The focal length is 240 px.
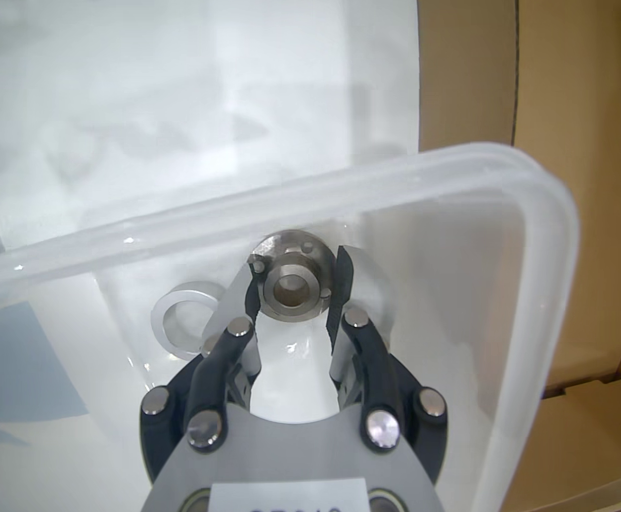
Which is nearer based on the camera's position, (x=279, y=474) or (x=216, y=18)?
(x=279, y=474)

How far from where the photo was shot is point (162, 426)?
62 mm

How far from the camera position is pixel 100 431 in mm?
182

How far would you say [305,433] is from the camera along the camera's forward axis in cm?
5.6

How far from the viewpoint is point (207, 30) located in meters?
0.108

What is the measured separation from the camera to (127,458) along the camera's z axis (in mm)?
194

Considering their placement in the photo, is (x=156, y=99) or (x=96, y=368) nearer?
(x=156, y=99)

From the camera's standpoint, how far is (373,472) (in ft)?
0.164

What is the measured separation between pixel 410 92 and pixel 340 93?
37mm

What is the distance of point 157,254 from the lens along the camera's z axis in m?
0.140

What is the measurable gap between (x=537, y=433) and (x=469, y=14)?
0.260 m

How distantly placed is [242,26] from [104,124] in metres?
0.089

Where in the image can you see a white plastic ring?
[158, 321]

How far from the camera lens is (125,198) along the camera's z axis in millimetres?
130

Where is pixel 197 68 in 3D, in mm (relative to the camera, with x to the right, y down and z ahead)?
(-58, -96, 113)

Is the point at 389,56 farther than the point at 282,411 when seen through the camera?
No

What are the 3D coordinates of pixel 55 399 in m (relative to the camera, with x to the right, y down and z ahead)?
(-0.202, 0.114, 0.169)

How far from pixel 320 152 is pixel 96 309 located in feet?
0.570

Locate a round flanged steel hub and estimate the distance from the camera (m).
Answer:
[287, 269], 0.116 m
